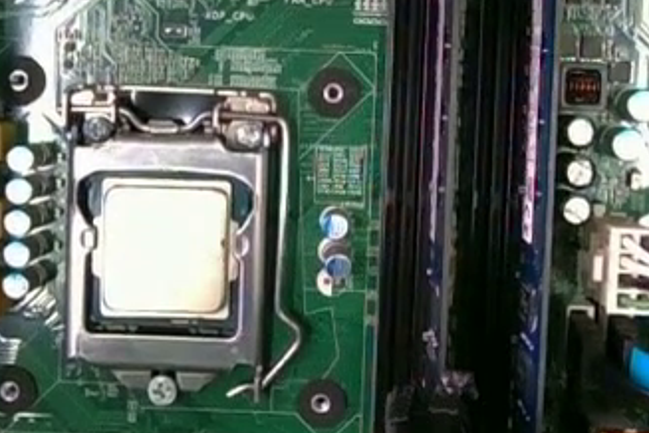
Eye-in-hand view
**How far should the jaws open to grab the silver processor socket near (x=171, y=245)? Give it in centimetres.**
5.0

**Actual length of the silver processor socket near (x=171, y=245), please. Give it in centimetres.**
7.1

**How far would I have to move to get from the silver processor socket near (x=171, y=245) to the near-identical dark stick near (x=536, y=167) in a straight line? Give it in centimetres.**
8.6

